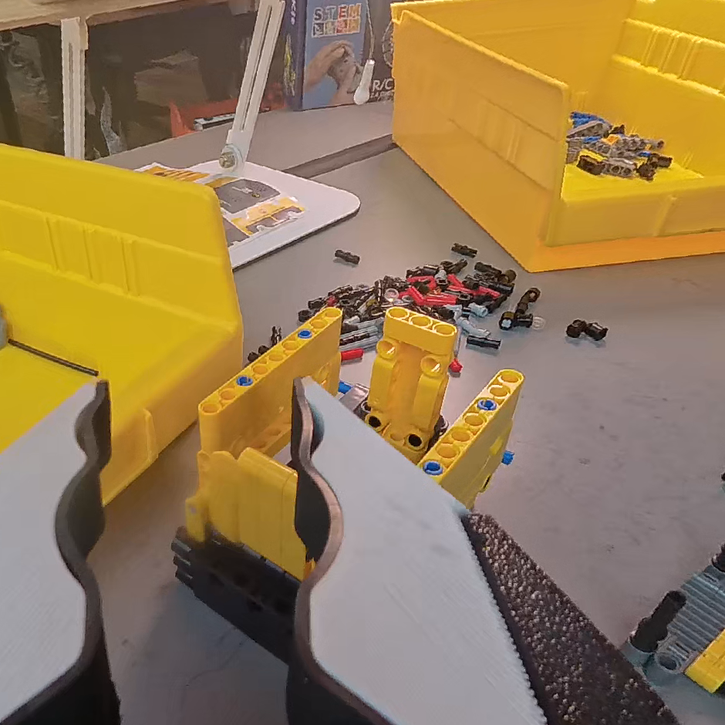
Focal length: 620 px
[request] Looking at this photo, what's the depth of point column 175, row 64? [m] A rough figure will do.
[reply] 1.67
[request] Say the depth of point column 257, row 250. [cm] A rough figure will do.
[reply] 42
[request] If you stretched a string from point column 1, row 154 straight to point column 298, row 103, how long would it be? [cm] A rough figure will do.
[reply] 47
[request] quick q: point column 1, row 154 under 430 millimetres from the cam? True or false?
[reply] True.
